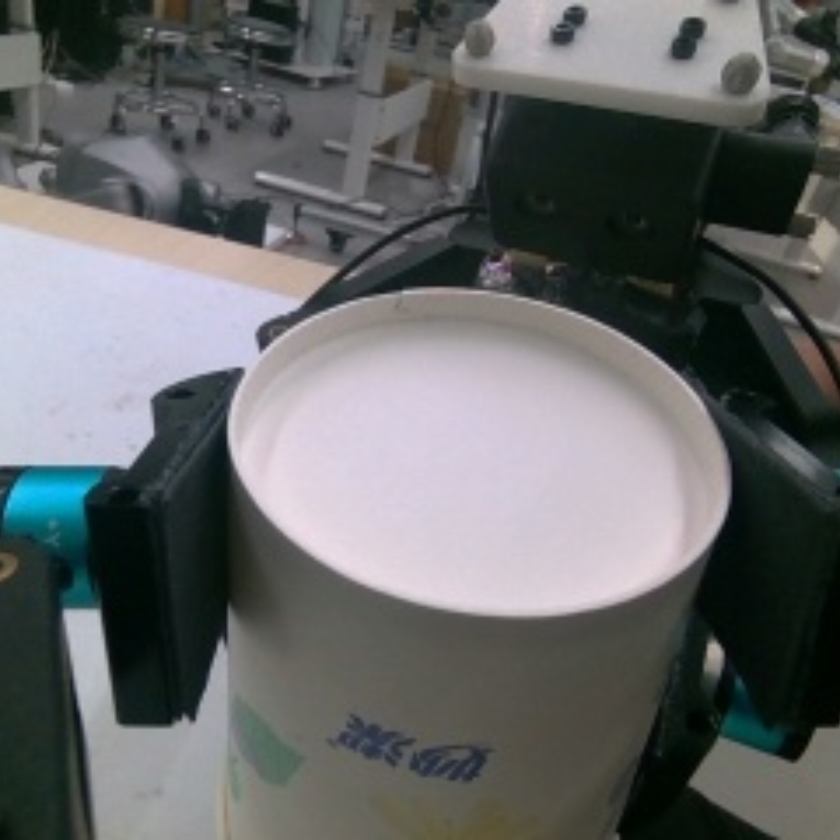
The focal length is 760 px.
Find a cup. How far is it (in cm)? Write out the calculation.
Pixel: (481, 463)
Opposite edges: (231, 564), (700, 568)
Size in the image = √((700 − 231)² + (568 − 564)²) = 469 px
Actual size ≈ 4.9 cm
Depth = focal length × actual size ÷ size in the image = 760 × 4.9 ÷ 469 = 7.9 cm
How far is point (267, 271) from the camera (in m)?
0.55
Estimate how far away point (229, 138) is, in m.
3.21
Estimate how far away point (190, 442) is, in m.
0.08
